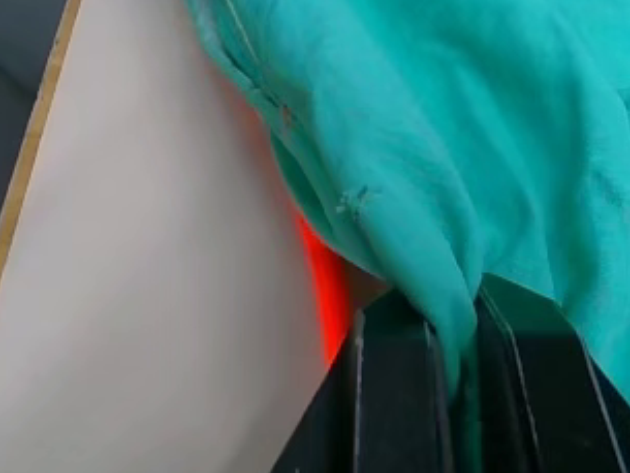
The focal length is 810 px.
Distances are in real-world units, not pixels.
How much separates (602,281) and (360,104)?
39 mm

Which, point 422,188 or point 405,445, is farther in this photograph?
point 422,188

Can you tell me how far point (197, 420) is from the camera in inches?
5.04

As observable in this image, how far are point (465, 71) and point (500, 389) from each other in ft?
0.20

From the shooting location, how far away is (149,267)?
0.14 m

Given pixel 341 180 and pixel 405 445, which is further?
pixel 341 180

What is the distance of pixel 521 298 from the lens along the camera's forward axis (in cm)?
8.1

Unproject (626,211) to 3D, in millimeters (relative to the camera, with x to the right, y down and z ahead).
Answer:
(42, -3, 105)

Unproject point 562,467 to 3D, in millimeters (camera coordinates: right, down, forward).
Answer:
(19, 18, 62)

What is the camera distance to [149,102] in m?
0.16

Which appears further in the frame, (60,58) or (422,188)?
(60,58)

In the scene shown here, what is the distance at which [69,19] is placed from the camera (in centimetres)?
17.1

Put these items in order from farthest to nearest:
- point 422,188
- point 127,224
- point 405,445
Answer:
point 127,224, point 422,188, point 405,445

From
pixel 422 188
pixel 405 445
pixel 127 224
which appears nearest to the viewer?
pixel 405 445

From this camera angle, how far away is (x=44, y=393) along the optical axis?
5.23 inches

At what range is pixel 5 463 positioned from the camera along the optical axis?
0.416ft

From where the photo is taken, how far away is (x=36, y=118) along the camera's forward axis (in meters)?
0.16

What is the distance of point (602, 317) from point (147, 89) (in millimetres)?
100

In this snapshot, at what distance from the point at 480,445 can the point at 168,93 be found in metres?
0.11

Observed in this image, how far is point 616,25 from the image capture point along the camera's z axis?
0.459ft

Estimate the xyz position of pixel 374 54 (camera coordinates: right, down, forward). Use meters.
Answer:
(0.008, -0.025, 0.111)

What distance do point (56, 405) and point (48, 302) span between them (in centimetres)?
1.8

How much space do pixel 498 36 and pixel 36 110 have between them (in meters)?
0.09
